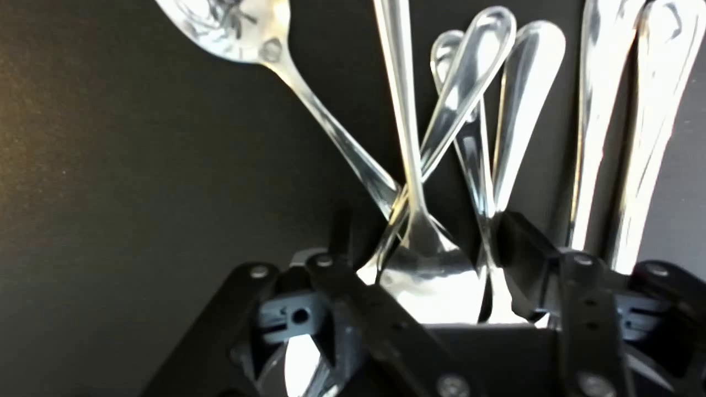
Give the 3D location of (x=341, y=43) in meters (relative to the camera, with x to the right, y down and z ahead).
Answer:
(-0.005, -0.058, 0.152)

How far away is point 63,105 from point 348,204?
11.7 centimetres

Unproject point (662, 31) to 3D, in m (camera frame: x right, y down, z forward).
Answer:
(0.113, -0.062, 0.149)

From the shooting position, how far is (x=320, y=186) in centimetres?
16.4

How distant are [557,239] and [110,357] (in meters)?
0.201

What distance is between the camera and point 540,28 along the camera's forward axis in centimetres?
14.9

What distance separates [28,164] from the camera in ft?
0.528

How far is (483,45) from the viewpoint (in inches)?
5.81

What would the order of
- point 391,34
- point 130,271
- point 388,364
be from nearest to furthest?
point 388,364, point 391,34, point 130,271

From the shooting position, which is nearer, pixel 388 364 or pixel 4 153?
pixel 388 364

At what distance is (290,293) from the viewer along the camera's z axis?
115 mm

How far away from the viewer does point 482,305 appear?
0.173 m

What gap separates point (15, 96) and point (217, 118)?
7.7cm

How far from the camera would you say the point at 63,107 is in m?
0.156

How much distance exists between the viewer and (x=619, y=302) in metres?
0.110

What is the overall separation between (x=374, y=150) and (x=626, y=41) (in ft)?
0.334

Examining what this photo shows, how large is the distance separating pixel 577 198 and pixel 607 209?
1.4cm

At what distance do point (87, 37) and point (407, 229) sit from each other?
0.462 feet

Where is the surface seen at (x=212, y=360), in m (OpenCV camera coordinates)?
(-0.029, 0.033, 0.083)

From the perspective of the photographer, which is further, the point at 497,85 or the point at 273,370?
the point at 273,370

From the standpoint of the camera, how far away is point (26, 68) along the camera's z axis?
15.3 centimetres

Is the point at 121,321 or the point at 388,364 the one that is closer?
the point at 388,364

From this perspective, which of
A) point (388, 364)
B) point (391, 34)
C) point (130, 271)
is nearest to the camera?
point (388, 364)
